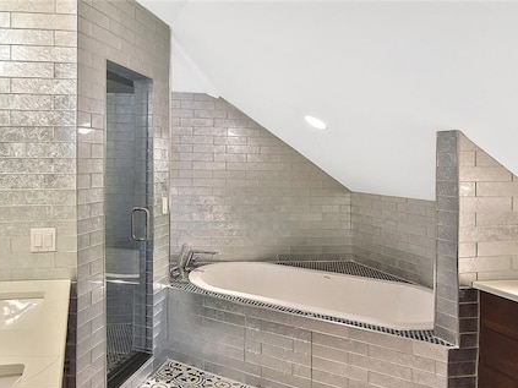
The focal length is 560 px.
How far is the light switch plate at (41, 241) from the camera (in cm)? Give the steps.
Endpoints: (30, 240), (56, 240)
True span ≈ 12.5 cm
Span in the image = 56 - 30 = 26 px
Distance = focal length · true span / span in the image = 560 · 12.5 / 26 = 269.2 cm
